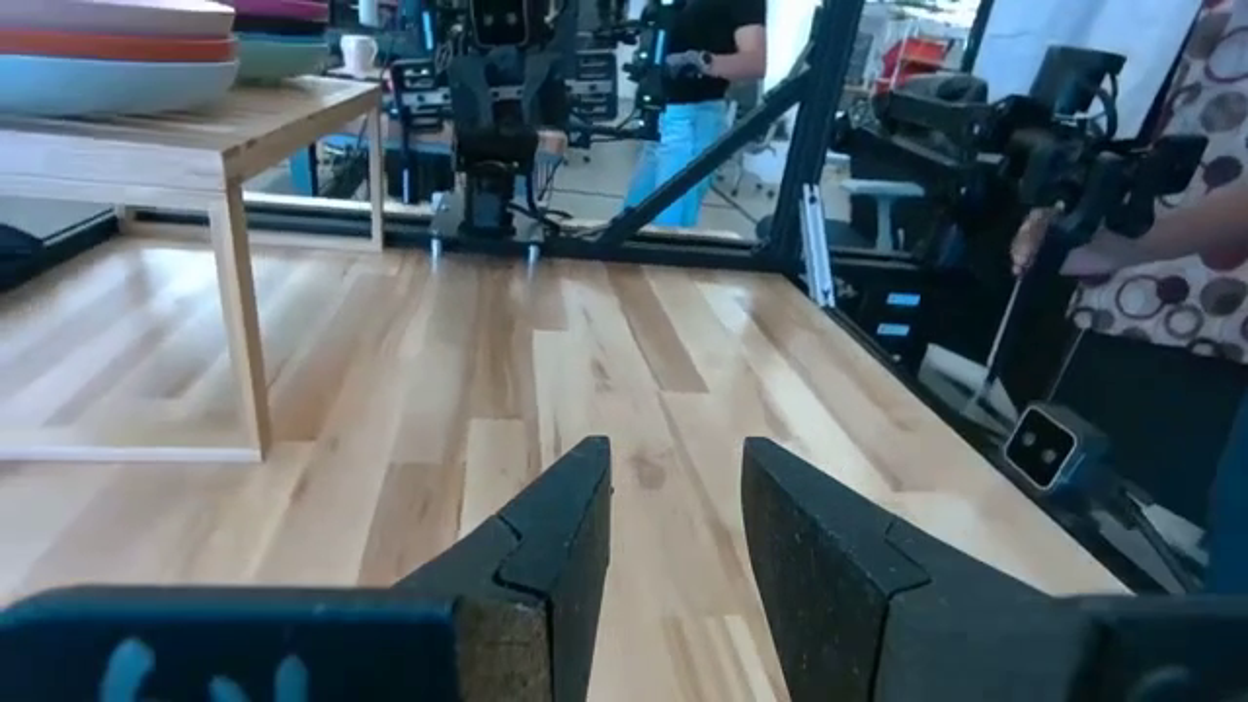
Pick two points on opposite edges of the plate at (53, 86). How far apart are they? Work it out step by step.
True size ≈ 2.4 cm
Edge pixels: (118, 61), (118, 114)
Size in pixels = 114 − 61 = 53 px
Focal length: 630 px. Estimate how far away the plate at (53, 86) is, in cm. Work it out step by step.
Distance from the camera = focal length × true size / size in pixels = 630 × 2.4 / 53 = 28.5 cm
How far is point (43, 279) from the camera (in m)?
0.525
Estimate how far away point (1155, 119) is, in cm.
184.6
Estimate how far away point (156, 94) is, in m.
0.299
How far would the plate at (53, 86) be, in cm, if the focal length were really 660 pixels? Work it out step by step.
Distance from the camera = focal length × true size / size in pixels = 660 × 2.4 / 53 = 29.9 cm
